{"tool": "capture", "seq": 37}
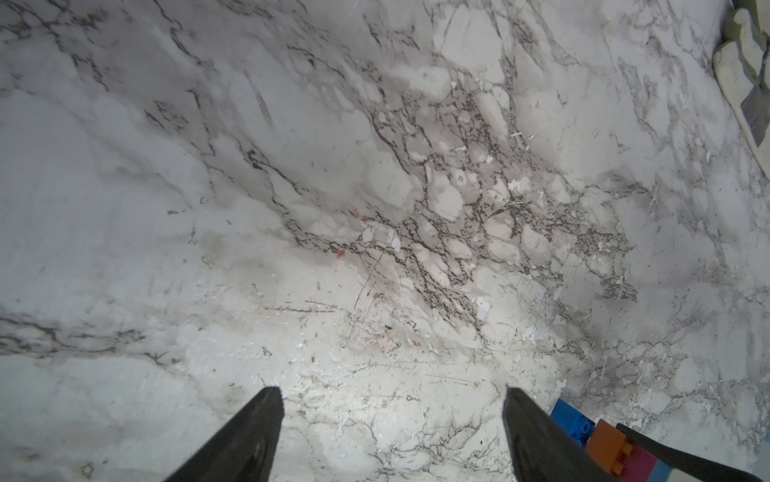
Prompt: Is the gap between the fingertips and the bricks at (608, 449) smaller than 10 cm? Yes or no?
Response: No

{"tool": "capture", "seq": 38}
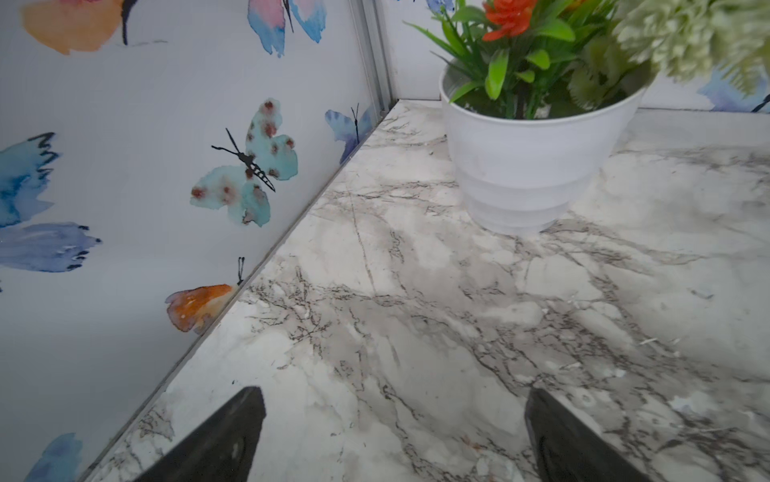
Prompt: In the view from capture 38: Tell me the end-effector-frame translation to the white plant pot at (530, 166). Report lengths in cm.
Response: 8.9 to the right, then 5.3 up, then 11.1 forward

